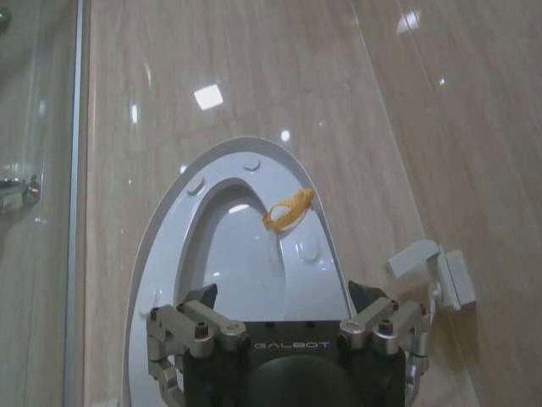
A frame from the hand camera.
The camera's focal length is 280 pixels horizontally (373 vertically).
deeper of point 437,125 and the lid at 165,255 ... point 437,125
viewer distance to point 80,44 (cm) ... 112.0
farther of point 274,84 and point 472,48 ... point 274,84
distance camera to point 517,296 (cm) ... 52.6
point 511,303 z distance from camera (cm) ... 54.5
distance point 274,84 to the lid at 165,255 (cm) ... 67.9
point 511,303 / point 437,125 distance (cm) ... 33.7
